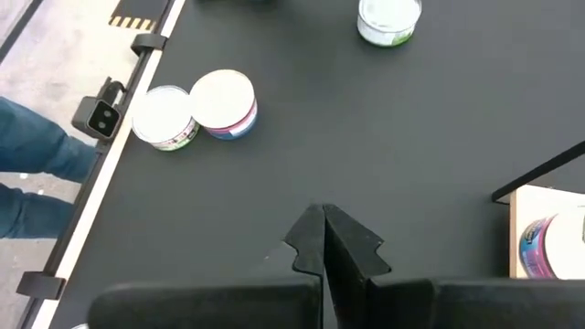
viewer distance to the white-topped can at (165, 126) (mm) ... 384
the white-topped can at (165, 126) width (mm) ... 79
